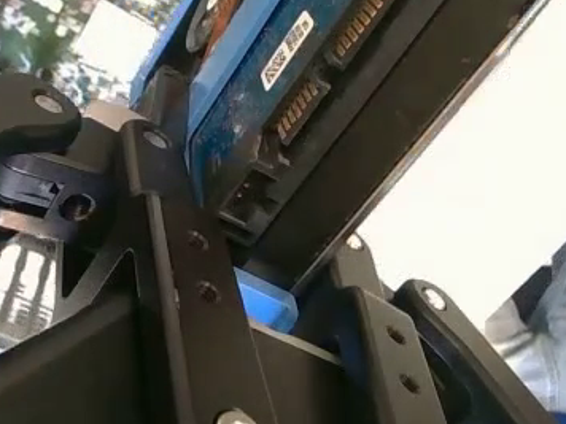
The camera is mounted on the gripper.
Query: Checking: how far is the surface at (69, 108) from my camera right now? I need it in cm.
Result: 10.0 cm
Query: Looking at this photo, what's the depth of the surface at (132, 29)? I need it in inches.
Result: 16.7 in
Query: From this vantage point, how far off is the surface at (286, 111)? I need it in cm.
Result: 10.4 cm
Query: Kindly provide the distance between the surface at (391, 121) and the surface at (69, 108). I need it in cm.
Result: 5.2 cm
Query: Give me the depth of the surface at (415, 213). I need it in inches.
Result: 22.8 in
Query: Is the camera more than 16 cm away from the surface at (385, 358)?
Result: no
